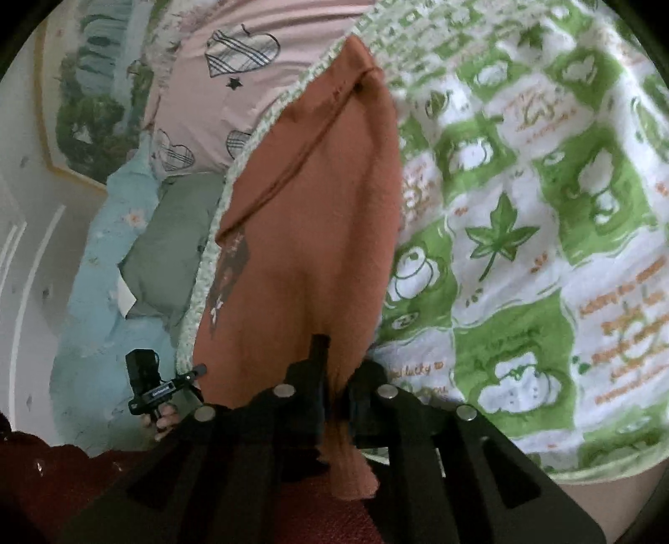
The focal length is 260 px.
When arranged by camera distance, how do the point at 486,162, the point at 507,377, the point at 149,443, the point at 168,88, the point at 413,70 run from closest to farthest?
1. the point at 507,377
2. the point at 486,162
3. the point at 413,70
4. the point at 149,443
5. the point at 168,88

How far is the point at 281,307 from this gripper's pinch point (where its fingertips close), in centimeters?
7.7

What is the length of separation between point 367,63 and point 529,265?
27.7cm

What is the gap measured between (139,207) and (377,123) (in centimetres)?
100.6

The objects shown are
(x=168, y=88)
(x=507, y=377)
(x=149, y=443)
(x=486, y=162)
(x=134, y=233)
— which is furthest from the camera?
(x=134, y=233)

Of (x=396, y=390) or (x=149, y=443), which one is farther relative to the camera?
(x=149, y=443)

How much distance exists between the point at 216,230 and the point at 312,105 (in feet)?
1.614

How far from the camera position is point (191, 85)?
49.8 cm

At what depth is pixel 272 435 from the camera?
0.199 feet

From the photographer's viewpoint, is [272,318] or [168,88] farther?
[168,88]

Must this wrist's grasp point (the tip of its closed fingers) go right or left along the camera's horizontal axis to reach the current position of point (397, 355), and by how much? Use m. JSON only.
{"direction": "right", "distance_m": 0.024}

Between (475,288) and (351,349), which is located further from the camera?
(351,349)

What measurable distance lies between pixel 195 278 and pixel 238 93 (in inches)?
22.66

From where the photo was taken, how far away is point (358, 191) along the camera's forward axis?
150mm

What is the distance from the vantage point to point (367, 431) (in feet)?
0.225

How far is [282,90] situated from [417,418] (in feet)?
2.417

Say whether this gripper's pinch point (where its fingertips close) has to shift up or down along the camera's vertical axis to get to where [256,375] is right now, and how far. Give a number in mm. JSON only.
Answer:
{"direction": "down", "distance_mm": 50}

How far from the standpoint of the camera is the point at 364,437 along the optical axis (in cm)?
6.7

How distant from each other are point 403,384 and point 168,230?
2.864 ft

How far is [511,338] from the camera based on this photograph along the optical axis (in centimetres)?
6.3

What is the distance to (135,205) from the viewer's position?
29.92 inches

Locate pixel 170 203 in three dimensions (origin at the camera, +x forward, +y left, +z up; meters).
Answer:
(0.774, 0.584, 0.262)

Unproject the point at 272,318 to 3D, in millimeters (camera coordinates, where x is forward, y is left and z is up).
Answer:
(203, 48, -34)

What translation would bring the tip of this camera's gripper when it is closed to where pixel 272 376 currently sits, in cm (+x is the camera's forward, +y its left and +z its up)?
(5.1, 4.6, -3.9)

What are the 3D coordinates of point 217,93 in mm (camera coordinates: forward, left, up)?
(528, 316, 503)

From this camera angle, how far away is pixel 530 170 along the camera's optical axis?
67mm

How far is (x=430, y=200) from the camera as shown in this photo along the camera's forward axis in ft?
0.341
